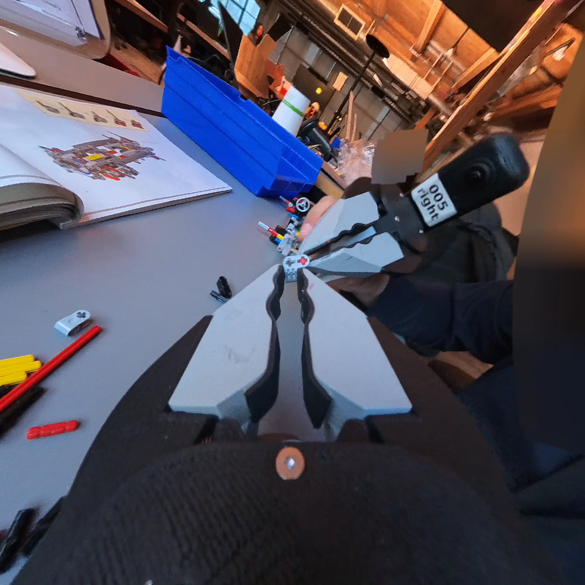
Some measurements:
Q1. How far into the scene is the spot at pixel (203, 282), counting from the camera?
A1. 226 millimetres

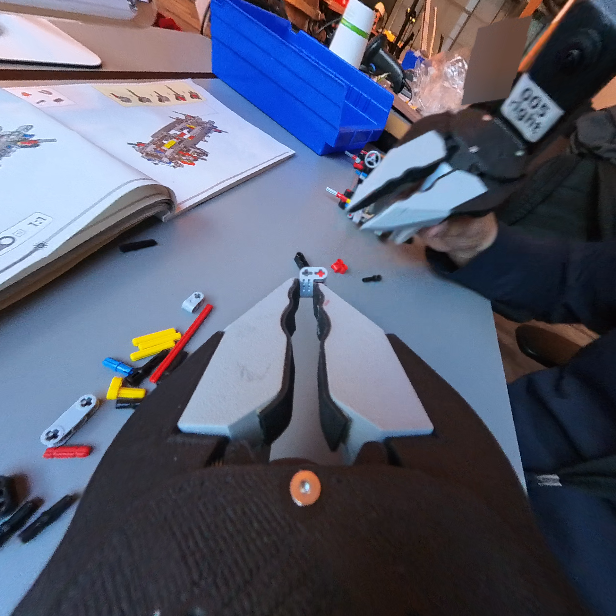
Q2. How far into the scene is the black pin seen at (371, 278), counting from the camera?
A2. 283 millimetres

